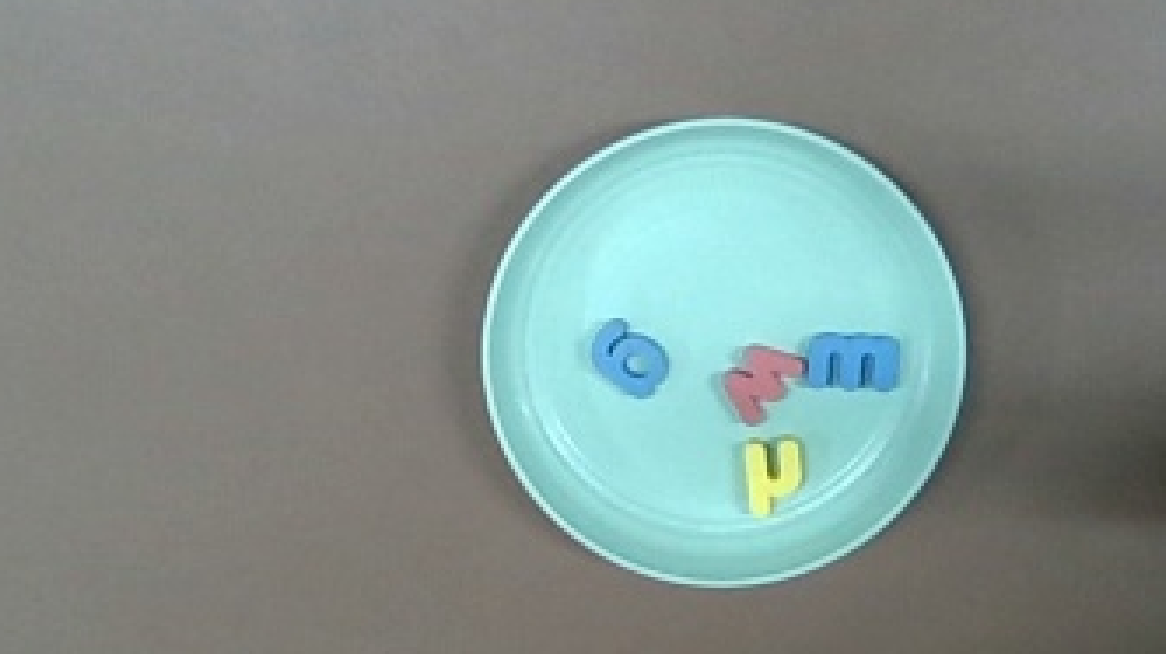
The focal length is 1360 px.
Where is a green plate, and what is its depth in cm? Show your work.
Pixel: (712, 236)
Opposite edges: (484, 353), (964, 353)
Size in the image = 964 − 484 = 480 px
Physical size ≈ 19.8 cm
Depth = focal length × physical size / size in the image = 1360 × 19.8 / 480 = 56.1 cm
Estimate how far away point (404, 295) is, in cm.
58.7
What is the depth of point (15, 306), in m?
0.59
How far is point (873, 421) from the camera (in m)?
0.58
